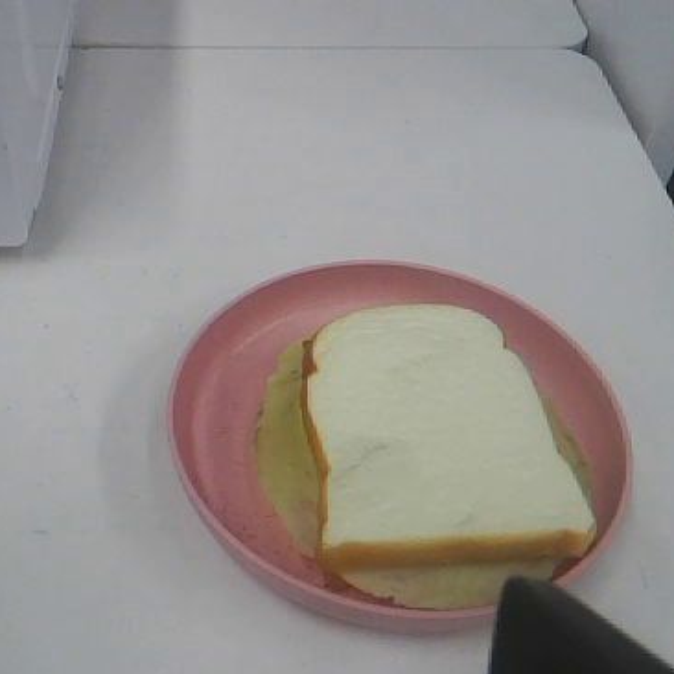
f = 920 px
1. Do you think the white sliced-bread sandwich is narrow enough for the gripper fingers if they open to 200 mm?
yes
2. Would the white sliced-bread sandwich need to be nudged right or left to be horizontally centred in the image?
left
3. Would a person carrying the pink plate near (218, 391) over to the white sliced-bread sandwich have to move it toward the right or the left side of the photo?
right
